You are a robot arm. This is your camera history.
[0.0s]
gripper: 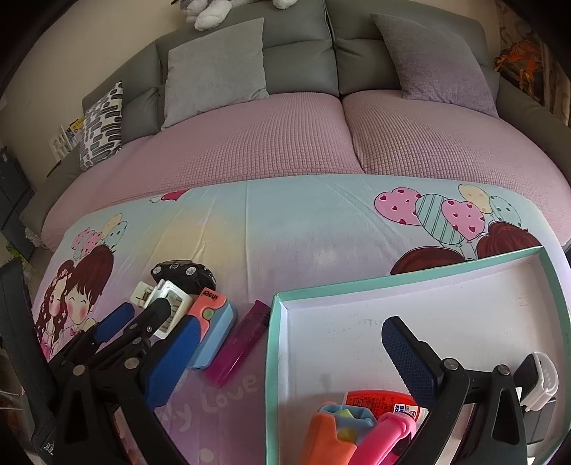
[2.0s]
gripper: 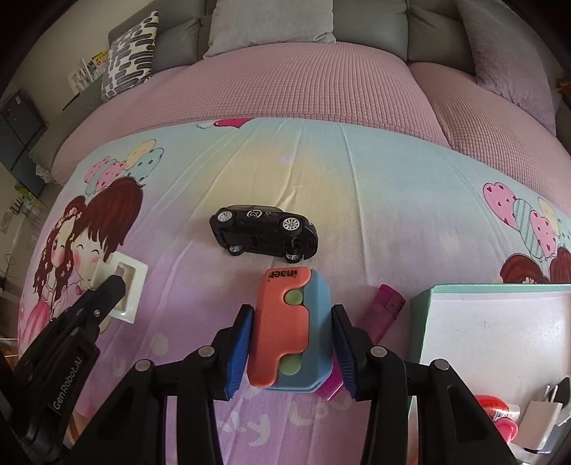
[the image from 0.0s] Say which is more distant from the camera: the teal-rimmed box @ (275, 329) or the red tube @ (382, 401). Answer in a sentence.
The teal-rimmed box is more distant.
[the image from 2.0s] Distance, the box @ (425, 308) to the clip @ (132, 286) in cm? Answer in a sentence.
It's about 19.5 centimeters.
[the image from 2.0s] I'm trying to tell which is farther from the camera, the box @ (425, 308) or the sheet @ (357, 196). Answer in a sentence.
The sheet is the farther one.
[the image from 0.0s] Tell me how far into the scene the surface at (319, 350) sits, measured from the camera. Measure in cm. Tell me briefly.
15.0 centimeters, roughly.
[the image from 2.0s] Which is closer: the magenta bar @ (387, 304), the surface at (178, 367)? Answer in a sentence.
The surface at (178, 367) is closer to the camera.
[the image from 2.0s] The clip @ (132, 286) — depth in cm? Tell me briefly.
Looks like 13.4 centimeters.
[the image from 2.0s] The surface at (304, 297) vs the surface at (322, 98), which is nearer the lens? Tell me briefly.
The surface at (304, 297), I think.
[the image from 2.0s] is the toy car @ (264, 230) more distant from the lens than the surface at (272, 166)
Nope
